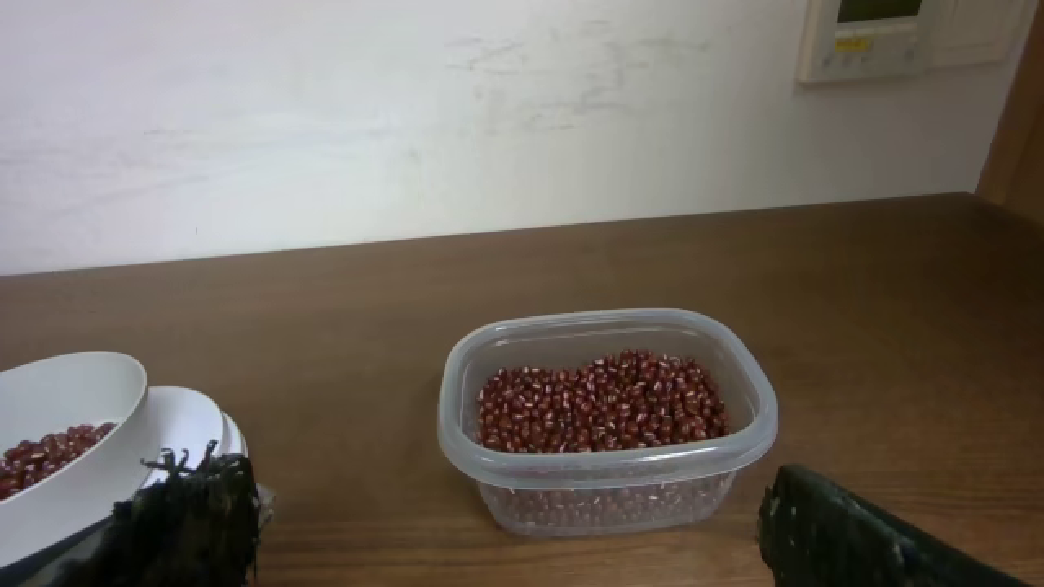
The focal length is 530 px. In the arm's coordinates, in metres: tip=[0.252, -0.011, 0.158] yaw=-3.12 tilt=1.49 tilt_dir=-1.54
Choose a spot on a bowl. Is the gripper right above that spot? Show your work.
Bowl: pixel (637, 489)
Where the gripper would land: below the picture
Gap right in the picture ≈ 0.043 m
Gap up in the picture ≈ 0.103 m
Picture right, in the arm's axes = (cos(yaw), sin(yaw)) = (cos(-3.12), sin(-3.12)) = (-1.000, -0.022)
Picture up, in the arm's axes = (-sin(yaw), cos(yaw)) = (0.022, -1.000)
Move = gap right · picture right + gap up · picture up = 0.043 · (-1.000, -0.022) + 0.103 · (0.022, -1.000) = (-0.041, -0.104) m
Goal = tip + move = (0.252, -0.011) + (-0.041, -0.104) = (0.211, -0.115) m
Length of the move = √((-0.041)² + (-0.104)²) = 0.112 m
Lined up (within 0.02 m)? 0.112 ≥ 0.02, so no
